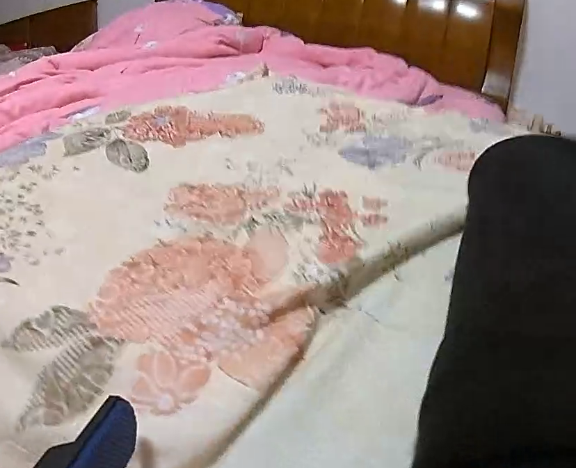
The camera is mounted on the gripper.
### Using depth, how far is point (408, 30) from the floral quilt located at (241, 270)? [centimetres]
170.3 centimetres

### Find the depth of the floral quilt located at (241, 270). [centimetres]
19.2 centimetres

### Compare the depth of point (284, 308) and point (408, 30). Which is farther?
point (408, 30)

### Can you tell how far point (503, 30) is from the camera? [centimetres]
144.8 centimetres

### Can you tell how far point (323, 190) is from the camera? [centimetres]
29.2 centimetres

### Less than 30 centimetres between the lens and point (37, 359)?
yes

